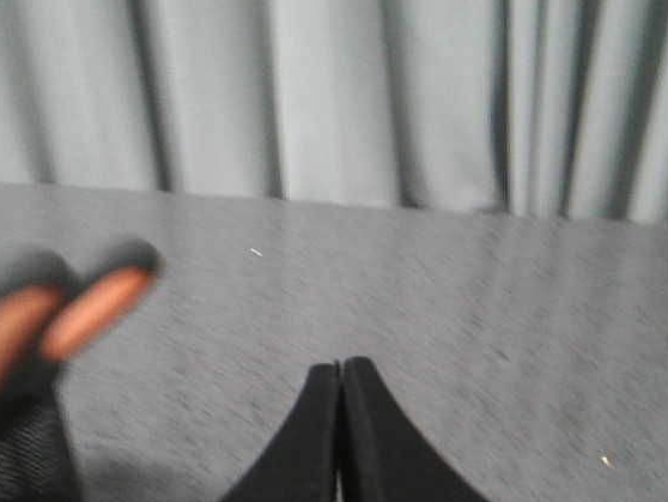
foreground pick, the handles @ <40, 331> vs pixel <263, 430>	the handles @ <40, 331>
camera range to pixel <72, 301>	16.2 cm
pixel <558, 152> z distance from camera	58.4 cm
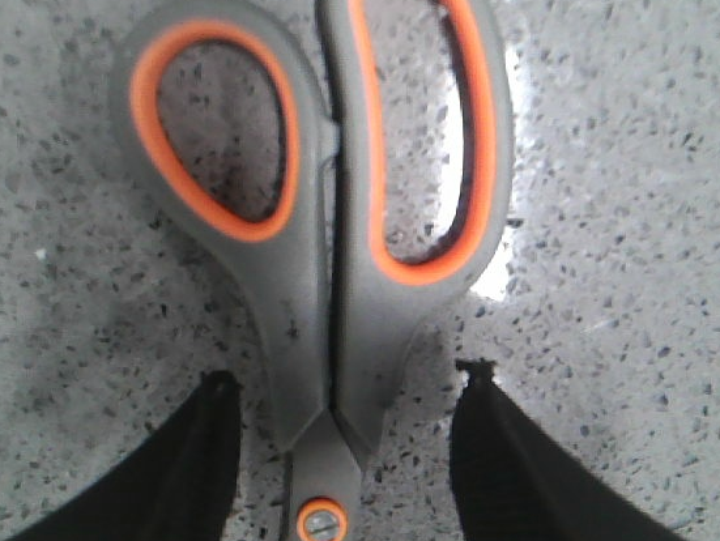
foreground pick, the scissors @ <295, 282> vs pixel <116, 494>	pixel <116, 494>
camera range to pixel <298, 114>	12.3 cm
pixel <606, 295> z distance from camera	14.1 cm
